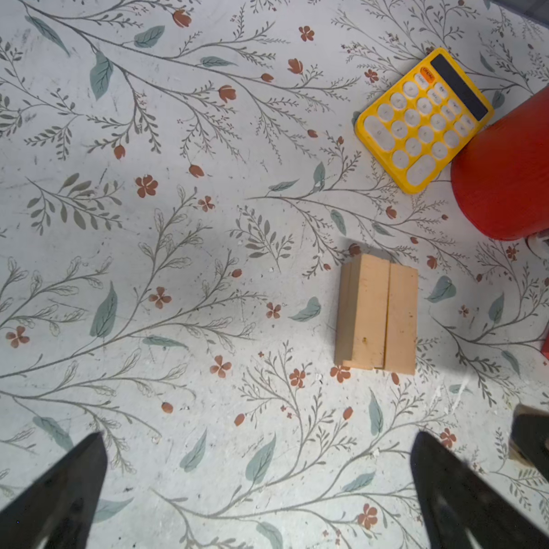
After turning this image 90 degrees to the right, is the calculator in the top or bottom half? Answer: bottom
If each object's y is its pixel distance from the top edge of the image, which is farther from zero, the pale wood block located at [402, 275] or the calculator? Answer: the pale wood block
